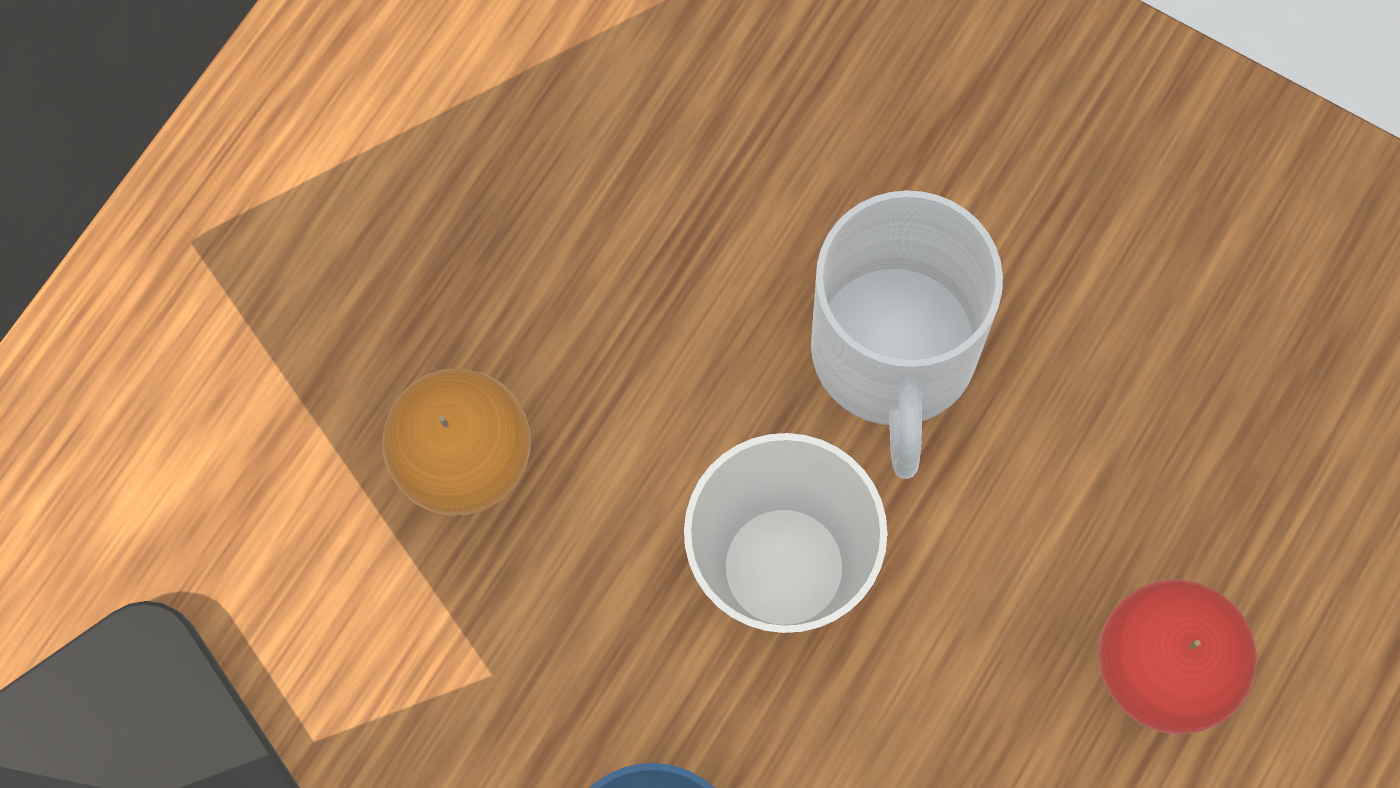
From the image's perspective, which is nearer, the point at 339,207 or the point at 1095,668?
the point at 1095,668

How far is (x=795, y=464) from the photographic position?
82.2cm

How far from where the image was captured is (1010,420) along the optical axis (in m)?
0.88

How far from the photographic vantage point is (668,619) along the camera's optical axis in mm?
865

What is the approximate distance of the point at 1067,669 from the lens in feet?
2.80

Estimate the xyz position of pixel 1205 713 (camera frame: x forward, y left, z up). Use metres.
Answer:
(0.796, -0.212, -0.134)

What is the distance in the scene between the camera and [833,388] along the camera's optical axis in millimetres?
875

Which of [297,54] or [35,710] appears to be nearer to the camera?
[35,710]

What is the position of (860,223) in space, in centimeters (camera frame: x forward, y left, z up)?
(82.9, -7.0, 7.5)

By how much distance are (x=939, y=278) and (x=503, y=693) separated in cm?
28.0

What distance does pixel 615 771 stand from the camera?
81.9 cm

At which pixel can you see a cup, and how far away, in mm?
[785, 532], 870 mm

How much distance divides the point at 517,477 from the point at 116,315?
0.22 metres

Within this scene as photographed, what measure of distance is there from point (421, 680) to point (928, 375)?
26.8cm

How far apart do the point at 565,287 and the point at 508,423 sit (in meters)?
0.10

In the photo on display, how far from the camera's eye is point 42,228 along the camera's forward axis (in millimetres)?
1147

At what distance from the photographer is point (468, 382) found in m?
0.84
